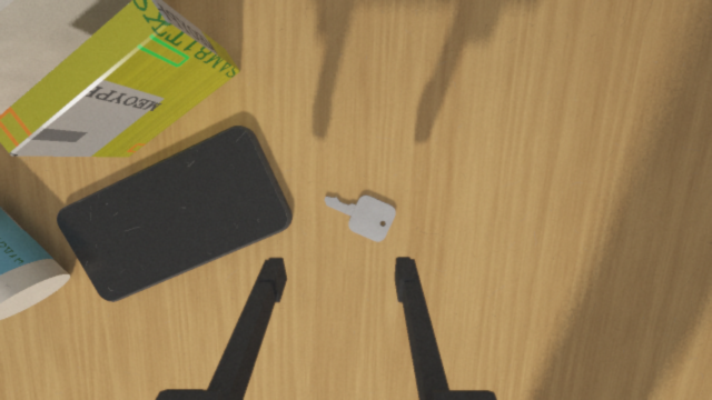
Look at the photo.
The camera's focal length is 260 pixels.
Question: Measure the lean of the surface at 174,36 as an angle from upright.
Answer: Around 0 degrees.

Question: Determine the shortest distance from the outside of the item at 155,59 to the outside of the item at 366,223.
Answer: Around 9.8 cm.

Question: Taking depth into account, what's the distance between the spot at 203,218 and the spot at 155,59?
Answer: Around 9.7 cm.

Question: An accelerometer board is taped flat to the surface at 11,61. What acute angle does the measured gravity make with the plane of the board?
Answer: Around 0 degrees.

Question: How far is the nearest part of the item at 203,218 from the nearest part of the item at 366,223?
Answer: Around 2.5 cm.

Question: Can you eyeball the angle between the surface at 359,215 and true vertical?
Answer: Around 89 degrees.

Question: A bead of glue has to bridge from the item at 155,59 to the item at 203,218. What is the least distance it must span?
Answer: Around 1.3 cm.

